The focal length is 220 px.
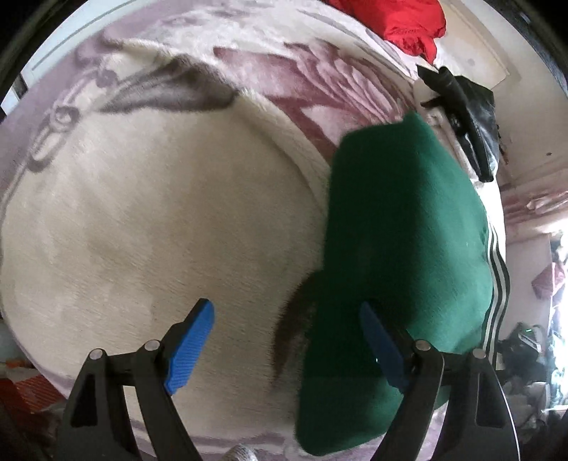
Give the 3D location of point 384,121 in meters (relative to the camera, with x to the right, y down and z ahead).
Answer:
(0.165, -0.200, 0.300)

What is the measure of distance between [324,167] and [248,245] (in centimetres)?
10.8

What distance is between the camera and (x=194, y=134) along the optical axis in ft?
0.597

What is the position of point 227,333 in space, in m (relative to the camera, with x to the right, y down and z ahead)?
(-0.048, 0.076, 0.162)

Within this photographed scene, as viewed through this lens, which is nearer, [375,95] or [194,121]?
[194,121]

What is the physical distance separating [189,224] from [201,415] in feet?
0.568

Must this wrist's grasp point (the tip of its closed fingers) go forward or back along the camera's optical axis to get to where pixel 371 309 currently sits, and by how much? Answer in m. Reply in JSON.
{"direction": "back", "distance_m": 0.028}

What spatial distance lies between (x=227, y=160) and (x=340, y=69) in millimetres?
298

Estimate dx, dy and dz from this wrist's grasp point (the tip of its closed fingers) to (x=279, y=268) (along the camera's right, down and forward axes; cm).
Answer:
(-0.6, -1.1, 5.6)

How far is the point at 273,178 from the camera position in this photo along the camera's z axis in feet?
0.656

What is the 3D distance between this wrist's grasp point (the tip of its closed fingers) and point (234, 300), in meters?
0.059

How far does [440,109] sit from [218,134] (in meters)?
0.434

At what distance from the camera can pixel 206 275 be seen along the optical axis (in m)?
0.166

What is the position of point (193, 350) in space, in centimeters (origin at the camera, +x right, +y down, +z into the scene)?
(-4.2, 4.9, 8.3)

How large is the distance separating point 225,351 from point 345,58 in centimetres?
52.2

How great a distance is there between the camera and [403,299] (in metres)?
0.114

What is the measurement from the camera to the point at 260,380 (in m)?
0.163

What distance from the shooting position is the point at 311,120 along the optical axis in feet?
0.758

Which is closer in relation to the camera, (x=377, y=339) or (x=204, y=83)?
(x=377, y=339)

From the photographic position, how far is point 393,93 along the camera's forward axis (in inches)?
13.91

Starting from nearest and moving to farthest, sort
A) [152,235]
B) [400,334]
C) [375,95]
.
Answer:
[400,334] < [152,235] < [375,95]

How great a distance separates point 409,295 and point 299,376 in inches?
5.03

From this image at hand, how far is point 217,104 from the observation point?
0.195 m

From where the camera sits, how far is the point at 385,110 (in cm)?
31.2

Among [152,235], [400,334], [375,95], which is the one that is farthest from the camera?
[375,95]

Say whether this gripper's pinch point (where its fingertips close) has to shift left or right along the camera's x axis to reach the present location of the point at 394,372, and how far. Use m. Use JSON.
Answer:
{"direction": "right", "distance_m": 0.043}

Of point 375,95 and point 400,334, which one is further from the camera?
point 375,95
